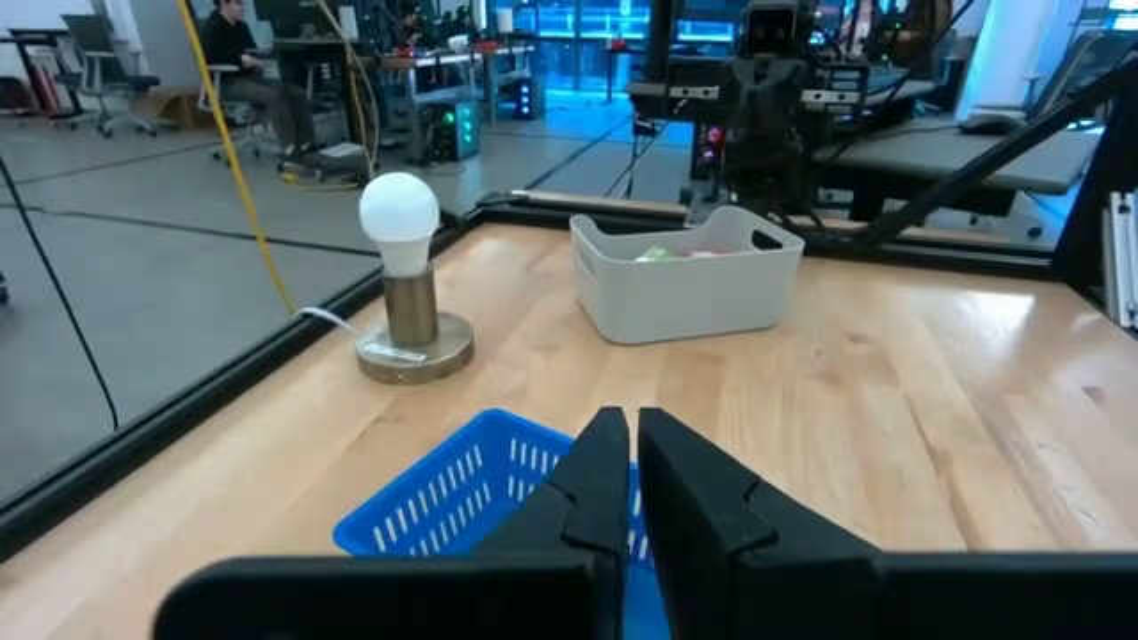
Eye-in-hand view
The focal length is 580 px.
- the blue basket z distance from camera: 33.4 centimetres
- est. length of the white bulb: 8.4 centimetres
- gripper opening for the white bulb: 6.0 centimetres
